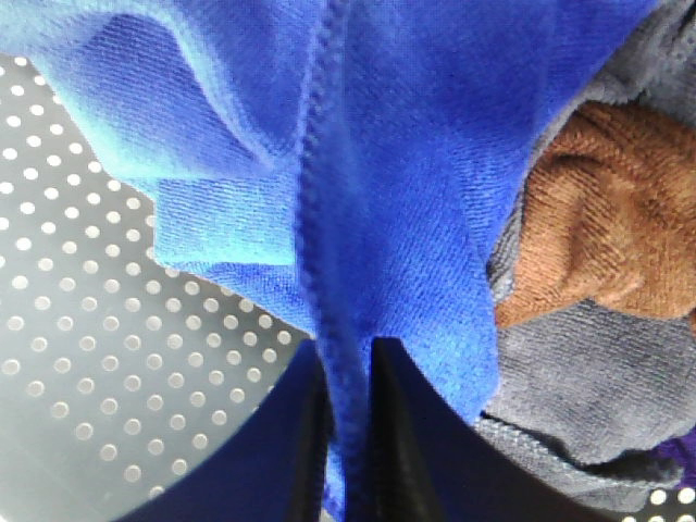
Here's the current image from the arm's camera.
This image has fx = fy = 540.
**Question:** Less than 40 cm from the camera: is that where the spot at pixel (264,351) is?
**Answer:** yes

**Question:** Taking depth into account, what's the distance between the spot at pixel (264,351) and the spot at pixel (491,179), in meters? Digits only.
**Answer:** 0.116

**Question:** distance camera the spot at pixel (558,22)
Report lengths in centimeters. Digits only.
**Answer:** 11.8

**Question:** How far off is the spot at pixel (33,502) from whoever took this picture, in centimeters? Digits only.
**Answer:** 15.8

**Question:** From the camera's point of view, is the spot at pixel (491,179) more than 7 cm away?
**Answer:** yes

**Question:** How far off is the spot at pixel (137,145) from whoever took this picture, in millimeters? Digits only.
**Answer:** 129

